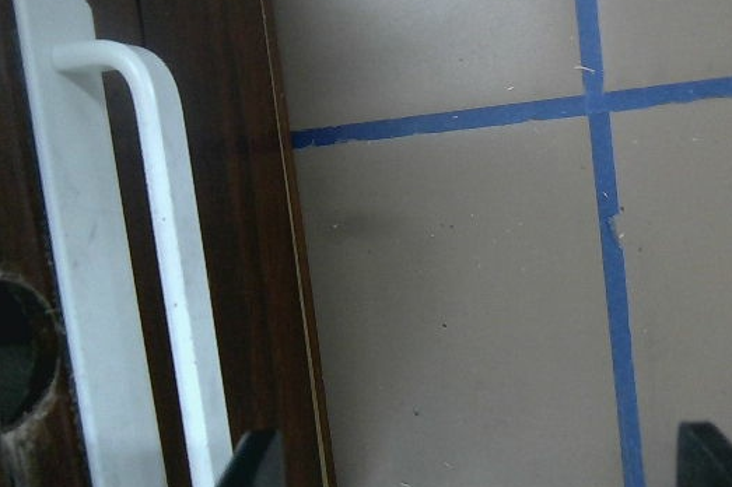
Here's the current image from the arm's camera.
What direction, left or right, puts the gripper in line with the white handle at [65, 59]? left
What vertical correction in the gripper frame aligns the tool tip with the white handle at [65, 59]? 3.8 inches up
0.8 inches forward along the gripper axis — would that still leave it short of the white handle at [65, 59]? yes
